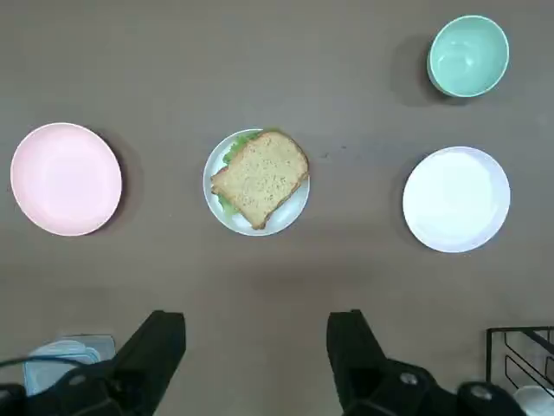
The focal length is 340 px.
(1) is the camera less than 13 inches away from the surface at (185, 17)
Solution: No
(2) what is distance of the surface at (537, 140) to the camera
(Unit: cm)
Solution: 57.4 centimeters.
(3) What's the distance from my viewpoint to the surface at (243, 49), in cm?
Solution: Roughly 57.0 centimeters from the viewpoint.
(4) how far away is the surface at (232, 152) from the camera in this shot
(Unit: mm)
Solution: 568 millimeters or so.
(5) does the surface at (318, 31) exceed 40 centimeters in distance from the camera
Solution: Yes
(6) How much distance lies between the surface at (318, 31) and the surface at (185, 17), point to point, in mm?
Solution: That's roughly 227 millimeters.
